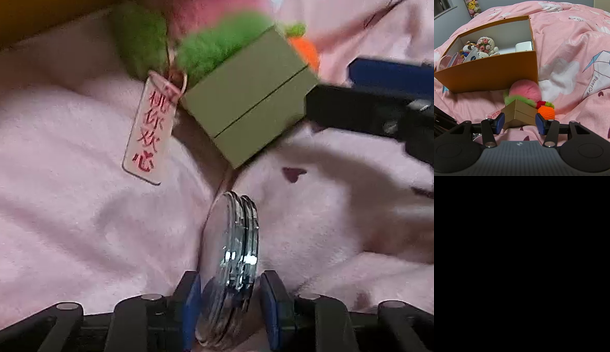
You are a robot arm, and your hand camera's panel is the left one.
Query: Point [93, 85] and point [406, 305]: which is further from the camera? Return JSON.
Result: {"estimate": "point [93, 85]"}
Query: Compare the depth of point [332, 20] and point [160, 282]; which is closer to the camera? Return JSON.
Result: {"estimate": "point [160, 282]"}
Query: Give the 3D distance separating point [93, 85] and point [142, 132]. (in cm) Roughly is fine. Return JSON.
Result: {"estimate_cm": 4}
